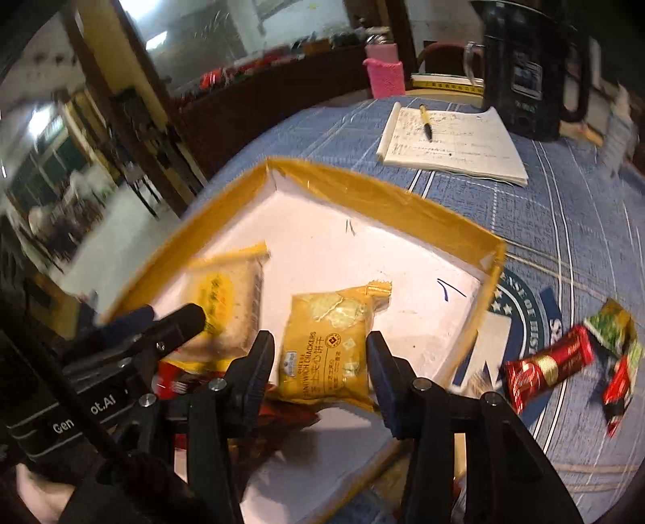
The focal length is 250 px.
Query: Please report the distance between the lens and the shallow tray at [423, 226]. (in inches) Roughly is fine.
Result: around 6 in
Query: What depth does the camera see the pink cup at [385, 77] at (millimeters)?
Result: around 397 mm
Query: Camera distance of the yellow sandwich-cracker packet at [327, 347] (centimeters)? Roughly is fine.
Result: around 12 cm
